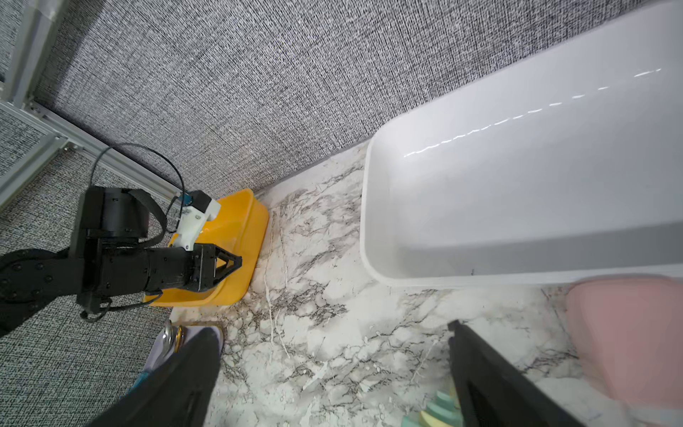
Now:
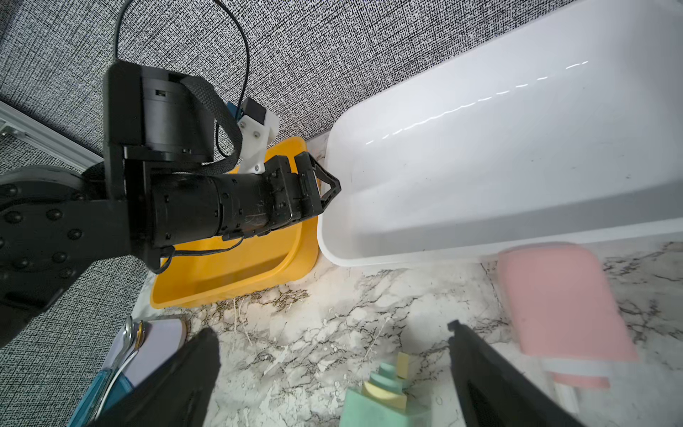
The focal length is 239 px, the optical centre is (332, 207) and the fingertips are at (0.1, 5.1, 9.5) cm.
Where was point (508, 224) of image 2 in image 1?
[570, 246]
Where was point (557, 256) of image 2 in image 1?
[648, 291]
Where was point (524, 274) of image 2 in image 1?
[601, 306]
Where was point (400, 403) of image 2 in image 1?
out of view
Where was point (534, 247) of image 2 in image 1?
[617, 278]
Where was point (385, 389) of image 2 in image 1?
[444, 421]
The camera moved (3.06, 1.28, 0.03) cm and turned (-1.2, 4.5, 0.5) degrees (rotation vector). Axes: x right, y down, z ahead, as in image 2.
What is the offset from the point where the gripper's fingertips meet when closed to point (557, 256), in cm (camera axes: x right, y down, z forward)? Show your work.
In image 1: (648, 291)
Lens distortion: small
Without the rotation = (648, 291) rotated by (1.2, -4.5, -0.5) degrees = (600, 276)
Shift in x = 600 − 557 = 43 px
Pixels from centre = 600 − 332 = 268 px
Depth = (focal length × move right − pixels from centre × move ahead) / shift = (239 × 3.06 − 268 × 0.03) / 43 = (731.34 − 8.04) / 43 = 723.3 / 43 = 16.8 cm
Right of the camera ≈ 15.9 cm
Down from the camera ≈ 3.2 cm
From the fingertips = (right, down, depth) − fingertips = (15.9, 3.2, 16.8) − (0.1, 5.1, 9.5) = (15.8, -1.9, 7.3) cm
Between the fingers? no
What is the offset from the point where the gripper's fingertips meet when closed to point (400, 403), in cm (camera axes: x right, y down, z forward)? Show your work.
In image 1: out of view, so can't triangulate
Depth by eye ≈ 18.3 cm
Right of the camera ≈ 5.2 cm
Down from the camera ≈ 14.0 cm
From the fingertips = (right, down, depth) − fingertips = (5.2, 14.0, 18.3) − (0.1, 5.1, 9.5) = (5.1, 8.9, 8.8) cm
Between the fingers? no
